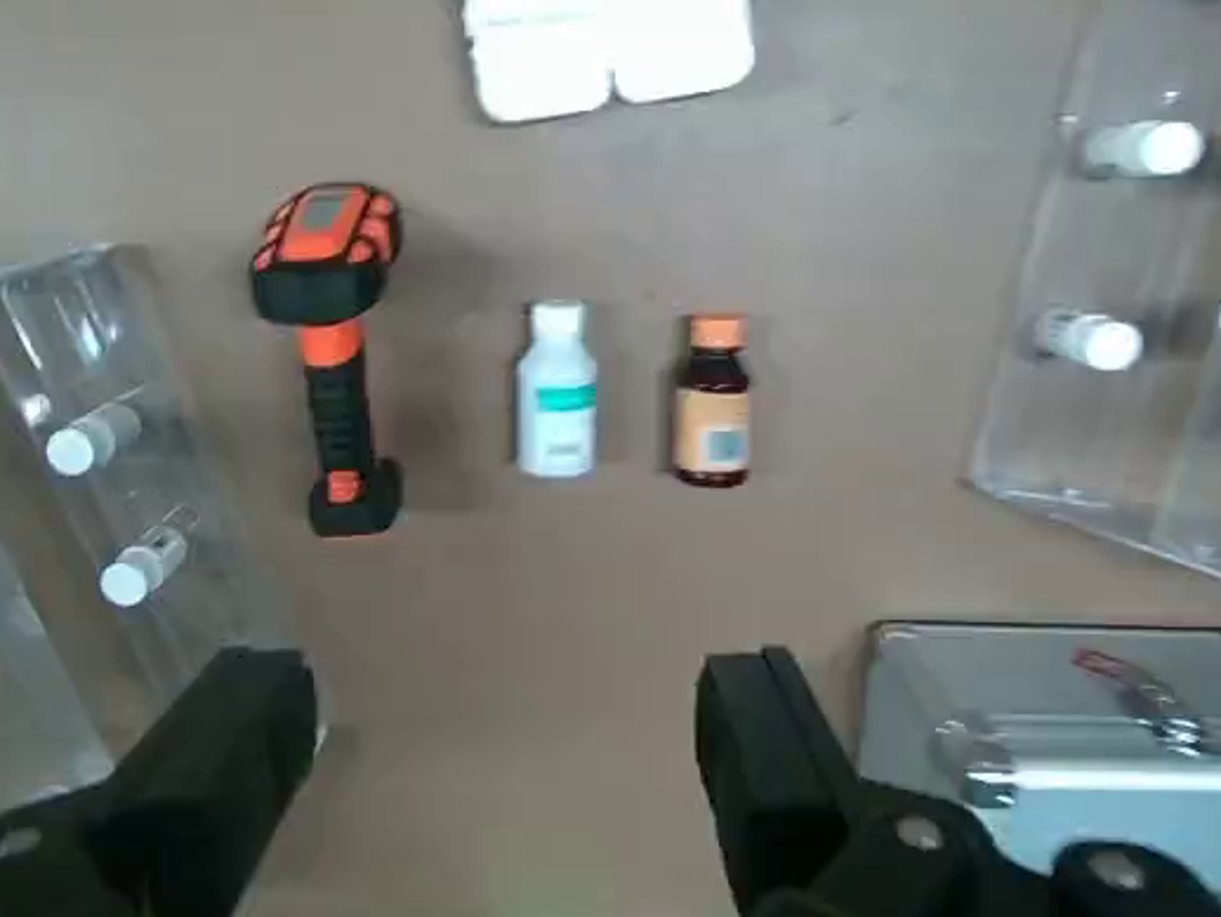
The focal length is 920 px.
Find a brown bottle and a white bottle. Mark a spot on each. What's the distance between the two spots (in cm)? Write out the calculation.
Brown bottle: at (713, 385), depth ≈ 52.7 cm
White bottle: at (555, 373), depth ≈ 52.3 cm
Difference in the image plane ≈ 9.1 cm
Depth difference = 52.7 - 52.3 = 0.4 cm
Straight-line distance = √(difference in the image plane² + depth difference²) = √(9.1² + 0.4²) = 9.1 cm
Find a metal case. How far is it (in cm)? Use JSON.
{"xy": [1153, 739], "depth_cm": 47.5}
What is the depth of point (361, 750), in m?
0.625
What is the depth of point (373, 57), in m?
0.519
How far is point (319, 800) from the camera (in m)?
0.634
